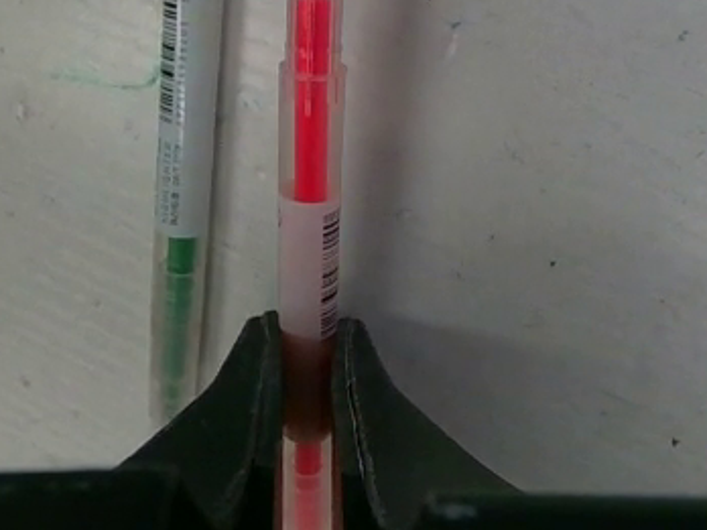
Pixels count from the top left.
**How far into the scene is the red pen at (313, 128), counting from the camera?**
11.8 cm.

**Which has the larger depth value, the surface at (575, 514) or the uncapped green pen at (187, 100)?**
The uncapped green pen at (187, 100).

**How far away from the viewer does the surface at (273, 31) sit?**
13.2 cm.

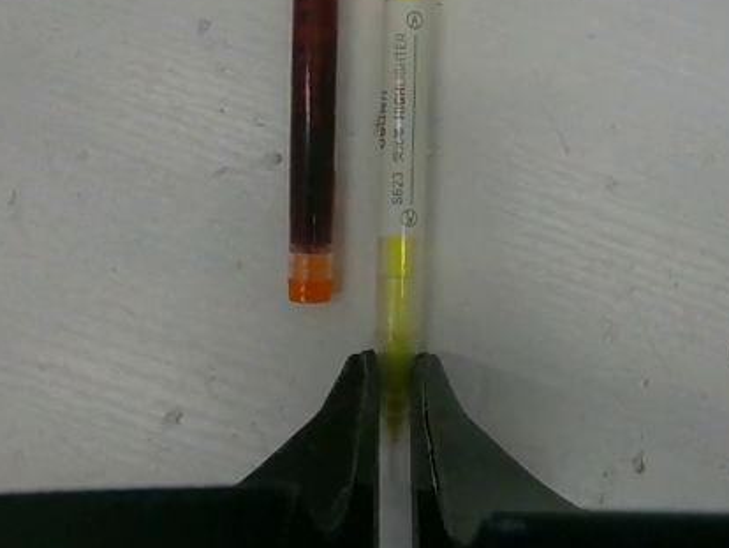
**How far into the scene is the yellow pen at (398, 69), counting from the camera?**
14.2 cm.

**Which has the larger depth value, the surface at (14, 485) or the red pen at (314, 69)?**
The surface at (14, 485).

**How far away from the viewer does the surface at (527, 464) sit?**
15.0 cm.

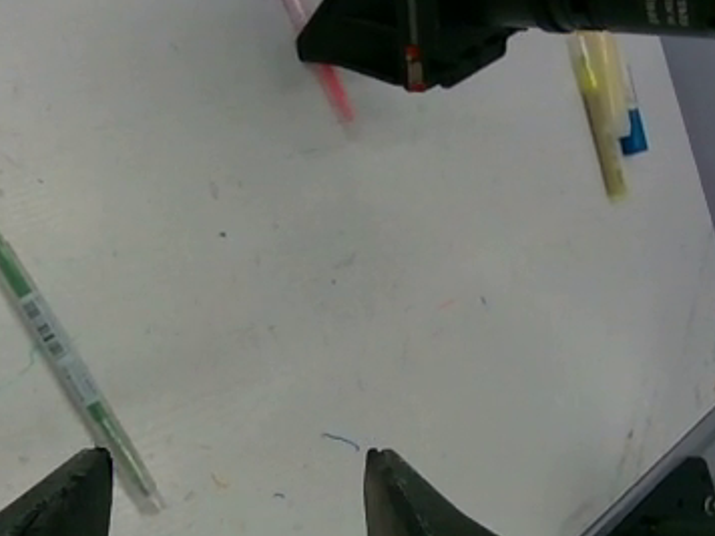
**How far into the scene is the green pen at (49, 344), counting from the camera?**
28.4 cm.

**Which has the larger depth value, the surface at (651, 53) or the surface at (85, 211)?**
The surface at (651, 53).

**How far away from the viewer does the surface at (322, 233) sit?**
39.2 cm.

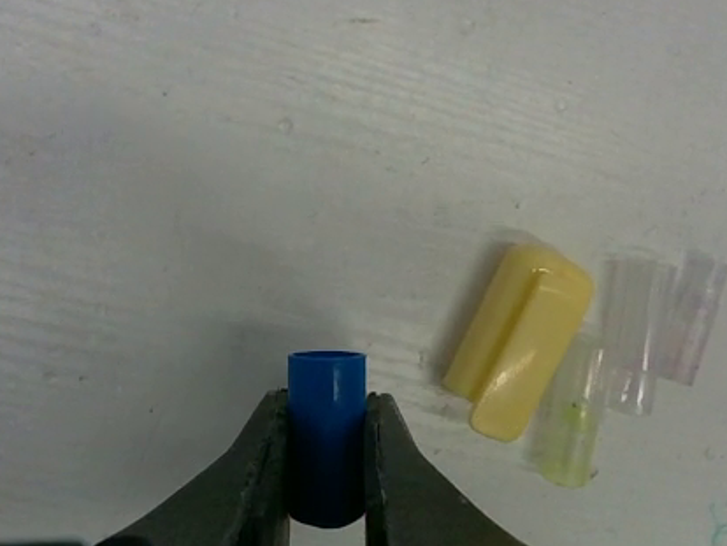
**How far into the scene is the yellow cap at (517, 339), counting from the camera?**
15.5 cm.

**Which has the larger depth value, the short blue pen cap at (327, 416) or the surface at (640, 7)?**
The surface at (640, 7).

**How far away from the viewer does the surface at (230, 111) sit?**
15.0 cm.

